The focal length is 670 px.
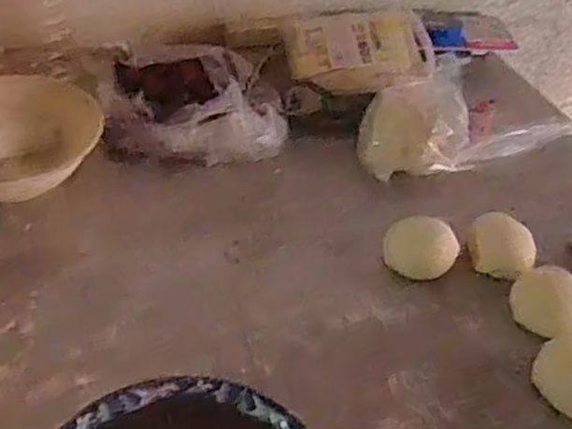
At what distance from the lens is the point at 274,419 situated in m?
0.403

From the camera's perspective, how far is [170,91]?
0.760 meters

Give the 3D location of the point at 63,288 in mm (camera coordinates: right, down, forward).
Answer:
(-177, 59, 531)

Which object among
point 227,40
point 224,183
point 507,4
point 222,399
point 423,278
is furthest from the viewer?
point 507,4

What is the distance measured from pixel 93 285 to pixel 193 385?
6.35 inches

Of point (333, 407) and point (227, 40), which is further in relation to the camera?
point (227, 40)

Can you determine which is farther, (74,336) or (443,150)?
(443,150)

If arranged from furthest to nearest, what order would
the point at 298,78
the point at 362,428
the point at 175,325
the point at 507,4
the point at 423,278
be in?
the point at 507,4
the point at 298,78
the point at 423,278
the point at 175,325
the point at 362,428

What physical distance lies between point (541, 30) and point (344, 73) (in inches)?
17.31

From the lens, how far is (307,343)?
20.12 inches

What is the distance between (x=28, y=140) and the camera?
24.10 inches

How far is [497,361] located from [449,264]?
0.289 ft

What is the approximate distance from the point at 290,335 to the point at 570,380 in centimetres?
20.9

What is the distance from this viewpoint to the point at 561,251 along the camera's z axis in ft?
2.045

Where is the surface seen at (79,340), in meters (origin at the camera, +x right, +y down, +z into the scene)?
(-0.152, 0.093, 0.492)

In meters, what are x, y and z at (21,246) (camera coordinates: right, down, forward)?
(-0.223, 0.027, 0.565)

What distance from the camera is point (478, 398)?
0.487 m

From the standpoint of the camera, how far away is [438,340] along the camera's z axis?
53.0 centimetres

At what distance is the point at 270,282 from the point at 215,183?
0.141m

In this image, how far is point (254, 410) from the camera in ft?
1.335

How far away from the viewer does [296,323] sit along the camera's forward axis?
0.525m

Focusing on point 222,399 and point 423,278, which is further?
point 423,278

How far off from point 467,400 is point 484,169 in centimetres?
28.1
